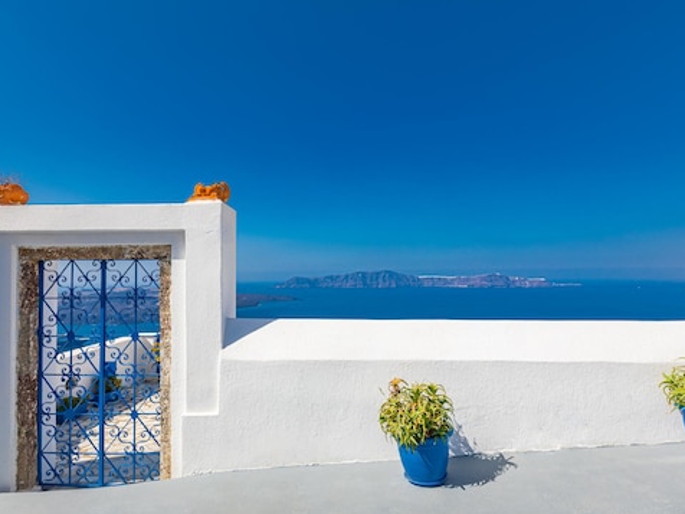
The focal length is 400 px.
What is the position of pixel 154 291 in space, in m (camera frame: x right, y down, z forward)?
(-1.86, 0.34, 3.95)

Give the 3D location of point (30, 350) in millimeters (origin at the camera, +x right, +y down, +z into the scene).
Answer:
(-3061, 921, 3879)

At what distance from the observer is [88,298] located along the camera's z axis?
3991 millimetres

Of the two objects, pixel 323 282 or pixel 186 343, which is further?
pixel 323 282

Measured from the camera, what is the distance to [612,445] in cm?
381

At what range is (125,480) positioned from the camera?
4.26 metres

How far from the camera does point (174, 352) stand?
377cm

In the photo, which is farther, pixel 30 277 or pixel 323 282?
pixel 323 282

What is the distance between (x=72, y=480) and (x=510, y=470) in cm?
459

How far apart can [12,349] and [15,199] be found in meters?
1.43

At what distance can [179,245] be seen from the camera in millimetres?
3852

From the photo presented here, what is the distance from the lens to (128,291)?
3.96 metres

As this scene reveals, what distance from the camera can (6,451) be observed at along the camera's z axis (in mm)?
3732

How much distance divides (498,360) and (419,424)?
1.11 meters

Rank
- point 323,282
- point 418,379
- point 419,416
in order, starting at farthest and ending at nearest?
point 323,282, point 418,379, point 419,416

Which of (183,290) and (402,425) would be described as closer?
(402,425)

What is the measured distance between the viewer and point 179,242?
12.6 feet

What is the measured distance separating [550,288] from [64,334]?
3345 inches

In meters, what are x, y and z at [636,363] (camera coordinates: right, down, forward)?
(2.75, 1.00, 3.83)

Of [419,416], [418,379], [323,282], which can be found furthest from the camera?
[323,282]

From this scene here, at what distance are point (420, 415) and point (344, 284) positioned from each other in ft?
229

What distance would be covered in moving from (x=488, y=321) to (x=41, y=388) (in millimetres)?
4629

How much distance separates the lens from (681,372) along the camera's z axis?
3.86 metres
